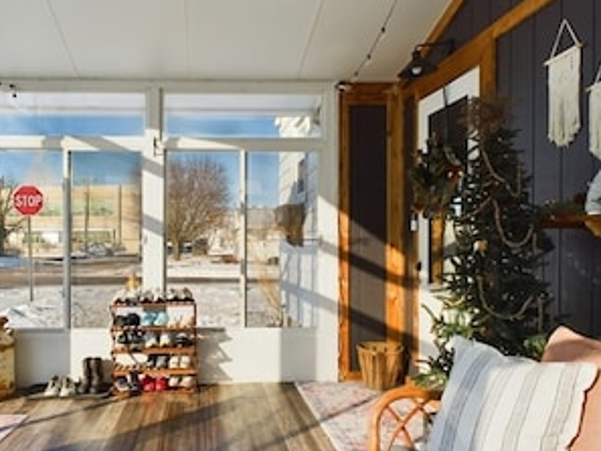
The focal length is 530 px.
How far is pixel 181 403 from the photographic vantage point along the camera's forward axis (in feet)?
14.0

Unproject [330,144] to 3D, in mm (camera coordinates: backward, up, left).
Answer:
(-5184, 782, -239)

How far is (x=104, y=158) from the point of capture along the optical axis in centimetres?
480

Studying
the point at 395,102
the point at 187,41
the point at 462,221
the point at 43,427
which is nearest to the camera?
the point at 462,221

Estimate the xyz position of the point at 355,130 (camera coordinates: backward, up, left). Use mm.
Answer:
(-5250, 924, -472)

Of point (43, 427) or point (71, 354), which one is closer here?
point (43, 427)

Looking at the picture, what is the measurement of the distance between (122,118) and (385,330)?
10.6 feet

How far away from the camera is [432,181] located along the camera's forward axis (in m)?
3.01

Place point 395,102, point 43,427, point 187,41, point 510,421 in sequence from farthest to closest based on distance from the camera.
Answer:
1. point 395,102
2. point 187,41
3. point 43,427
4. point 510,421

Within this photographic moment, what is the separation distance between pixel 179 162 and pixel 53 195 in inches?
48.6

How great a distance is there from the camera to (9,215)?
4.65 meters

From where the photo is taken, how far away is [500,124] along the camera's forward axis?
2801 mm

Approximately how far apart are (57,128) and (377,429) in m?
3.98

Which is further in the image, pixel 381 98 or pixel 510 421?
pixel 381 98

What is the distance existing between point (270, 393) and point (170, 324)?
1041 mm

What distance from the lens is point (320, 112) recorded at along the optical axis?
5.23 metres

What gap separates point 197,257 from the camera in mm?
4985

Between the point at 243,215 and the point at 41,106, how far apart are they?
220 centimetres

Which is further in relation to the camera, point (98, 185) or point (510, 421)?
point (98, 185)

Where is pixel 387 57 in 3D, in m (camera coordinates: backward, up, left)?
(-4.89, 1.50, -0.72)

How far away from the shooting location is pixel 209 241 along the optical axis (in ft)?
16.5

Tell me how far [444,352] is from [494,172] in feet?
3.14

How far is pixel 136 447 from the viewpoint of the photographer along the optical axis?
3322mm
